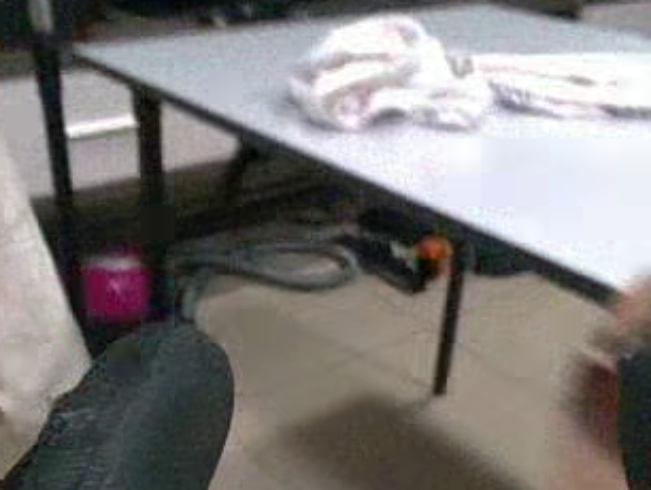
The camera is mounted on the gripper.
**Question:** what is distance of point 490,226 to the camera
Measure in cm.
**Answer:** About 55.0 centimeters from the camera.

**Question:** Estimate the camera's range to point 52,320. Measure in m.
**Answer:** Looks like 0.837 meters.

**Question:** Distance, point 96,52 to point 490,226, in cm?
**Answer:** Around 56.7 centimeters.

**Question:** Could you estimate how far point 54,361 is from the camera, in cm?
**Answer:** About 84.7 centimeters.

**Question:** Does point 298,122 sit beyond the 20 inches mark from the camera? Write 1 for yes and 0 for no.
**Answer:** 1

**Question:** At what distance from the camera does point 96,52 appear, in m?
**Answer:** 0.951 meters, roughly.

